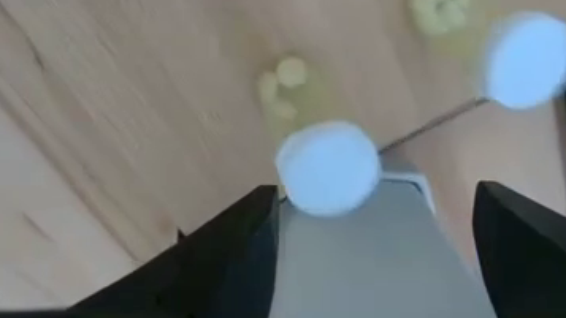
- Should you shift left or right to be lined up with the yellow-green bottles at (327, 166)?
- Should be left.
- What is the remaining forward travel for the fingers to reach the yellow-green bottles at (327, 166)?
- Roughly 30 millimetres.
